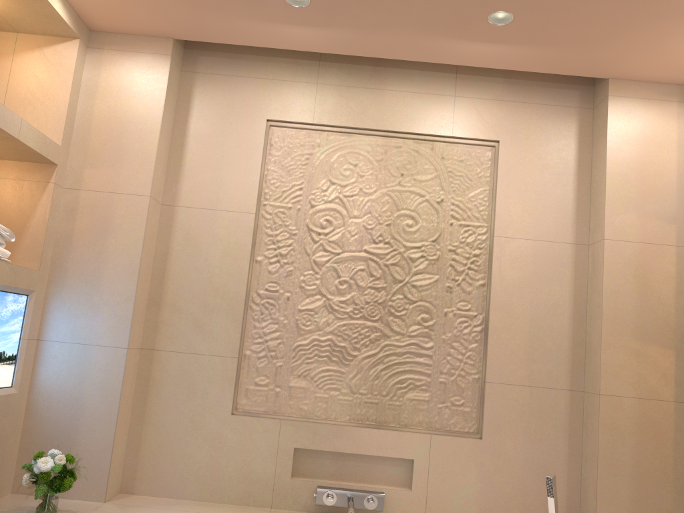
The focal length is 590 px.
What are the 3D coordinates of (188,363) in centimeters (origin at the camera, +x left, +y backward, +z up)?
(66, -255, -46)

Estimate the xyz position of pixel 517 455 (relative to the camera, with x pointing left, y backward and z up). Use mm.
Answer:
(-739, -2497, -840)

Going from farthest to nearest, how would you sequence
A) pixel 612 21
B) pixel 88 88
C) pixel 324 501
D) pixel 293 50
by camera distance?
pixel 293 50 > pixel 88 88 > pixel 324 501 > pixel 612 21

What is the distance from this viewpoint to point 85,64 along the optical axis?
8.51 ft

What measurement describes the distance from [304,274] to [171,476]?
1.02 m

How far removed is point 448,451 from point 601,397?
0.66 meters

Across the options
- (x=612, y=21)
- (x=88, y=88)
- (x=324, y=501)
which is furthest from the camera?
(x=88, y=88)

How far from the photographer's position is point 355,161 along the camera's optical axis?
107 inches

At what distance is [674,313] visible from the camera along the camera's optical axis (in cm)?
244

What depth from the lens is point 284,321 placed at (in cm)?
261

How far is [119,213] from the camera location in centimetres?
249

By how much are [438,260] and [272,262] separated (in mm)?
739

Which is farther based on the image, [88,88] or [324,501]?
[88,88]

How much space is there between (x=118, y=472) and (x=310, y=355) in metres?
0.92

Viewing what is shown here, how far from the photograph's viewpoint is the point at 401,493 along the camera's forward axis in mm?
2472

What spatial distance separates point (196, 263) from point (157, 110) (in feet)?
2.24

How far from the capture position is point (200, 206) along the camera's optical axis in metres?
2.65

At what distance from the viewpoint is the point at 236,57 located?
2.76m

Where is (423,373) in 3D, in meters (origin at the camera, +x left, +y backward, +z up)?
(-0.35, -2.57, -0.51)

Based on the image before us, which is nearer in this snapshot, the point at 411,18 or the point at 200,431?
the point at 411,18

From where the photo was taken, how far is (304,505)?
2.46 meters

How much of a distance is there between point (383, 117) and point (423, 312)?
0.91 metres
